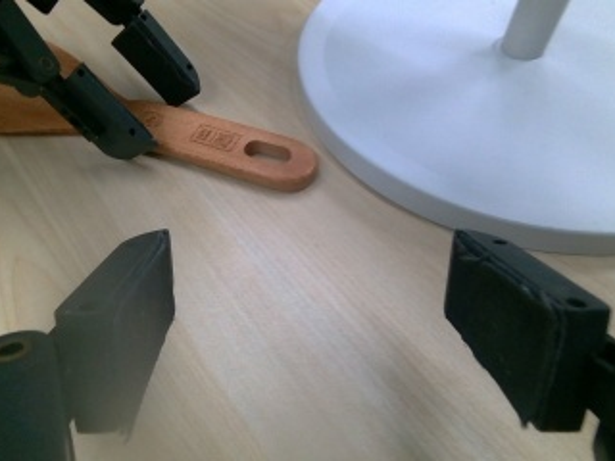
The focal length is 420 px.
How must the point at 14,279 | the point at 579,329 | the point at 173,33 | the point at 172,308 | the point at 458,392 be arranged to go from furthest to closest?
the point at 173,33, the point at 14,279, the point at 458,392, the point at 172,308, the point at 579,329

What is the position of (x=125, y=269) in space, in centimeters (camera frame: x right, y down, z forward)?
(-3.5, 0.8, 7.7)

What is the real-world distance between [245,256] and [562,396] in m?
0.101

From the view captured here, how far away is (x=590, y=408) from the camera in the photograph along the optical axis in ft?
0.234

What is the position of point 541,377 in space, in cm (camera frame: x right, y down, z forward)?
(3.9, 2.4, 7.2)

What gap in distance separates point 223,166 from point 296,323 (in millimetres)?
70

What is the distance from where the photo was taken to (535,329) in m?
0.073

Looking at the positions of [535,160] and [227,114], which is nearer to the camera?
[535,160]

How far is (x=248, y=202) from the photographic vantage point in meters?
0.161

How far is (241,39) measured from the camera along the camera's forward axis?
22.5 centimetres

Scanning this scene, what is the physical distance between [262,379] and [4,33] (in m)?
0.136

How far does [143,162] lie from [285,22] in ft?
0.394

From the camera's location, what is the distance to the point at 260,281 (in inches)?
5.60

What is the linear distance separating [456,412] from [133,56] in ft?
0.610

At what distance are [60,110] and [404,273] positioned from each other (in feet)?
0.465

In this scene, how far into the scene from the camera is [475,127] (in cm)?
16.8

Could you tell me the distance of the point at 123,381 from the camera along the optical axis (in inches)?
2.66

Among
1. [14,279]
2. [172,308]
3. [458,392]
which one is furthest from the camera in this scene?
[14,279]

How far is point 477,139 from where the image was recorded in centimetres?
16.4

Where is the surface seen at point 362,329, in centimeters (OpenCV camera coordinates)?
(1.7, 3.1, 13.3)

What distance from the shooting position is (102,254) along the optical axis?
0.487ft

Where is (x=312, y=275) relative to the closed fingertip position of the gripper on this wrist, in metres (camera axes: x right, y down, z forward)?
(0.002, 0.007, 0.031)

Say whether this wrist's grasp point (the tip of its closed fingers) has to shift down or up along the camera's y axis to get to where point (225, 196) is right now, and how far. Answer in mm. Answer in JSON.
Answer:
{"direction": "up", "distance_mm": 22}

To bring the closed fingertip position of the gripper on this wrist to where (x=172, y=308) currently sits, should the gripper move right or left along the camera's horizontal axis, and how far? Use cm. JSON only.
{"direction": "left", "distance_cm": 3.1}

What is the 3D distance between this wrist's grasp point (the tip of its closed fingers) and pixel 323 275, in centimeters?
3.2

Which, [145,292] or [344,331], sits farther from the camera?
[344,331]
